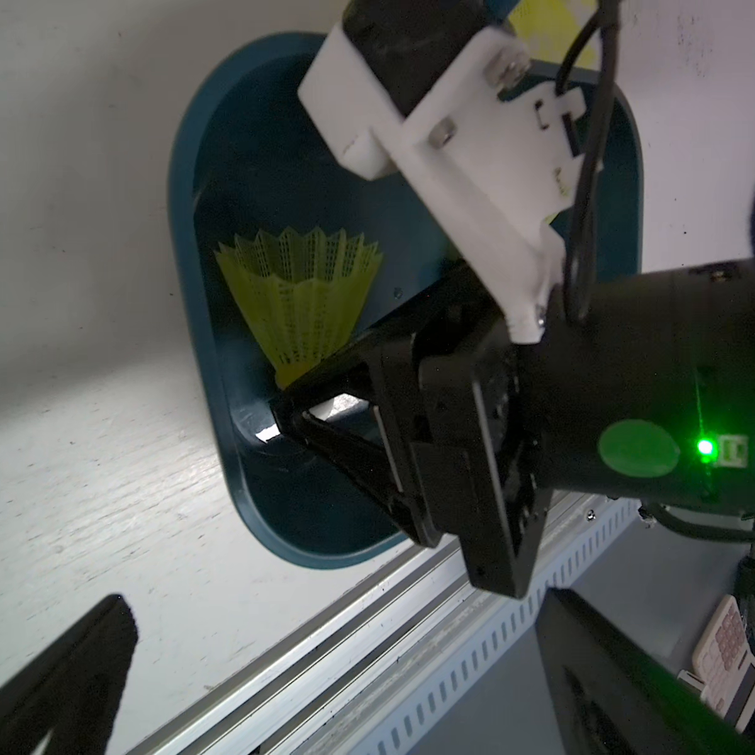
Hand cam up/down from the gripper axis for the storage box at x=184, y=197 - Up
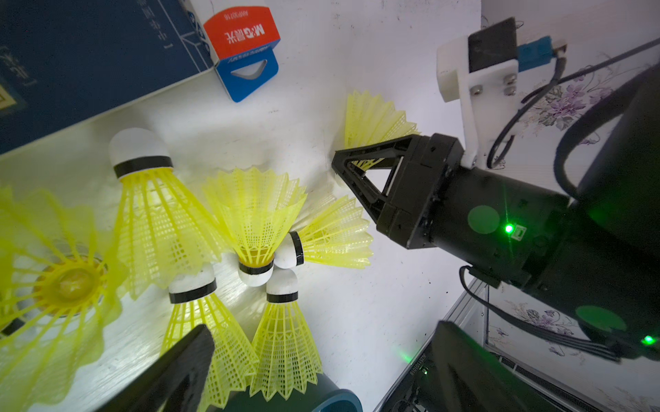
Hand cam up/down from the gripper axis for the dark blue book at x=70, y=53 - Up
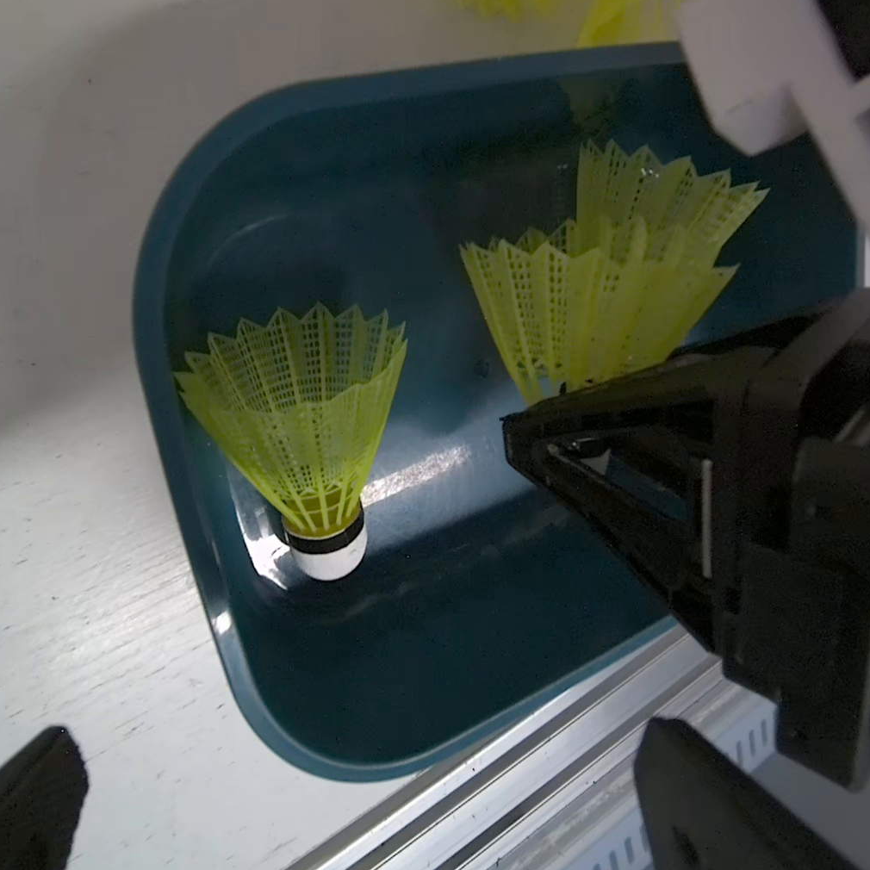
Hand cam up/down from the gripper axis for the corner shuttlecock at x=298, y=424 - Up
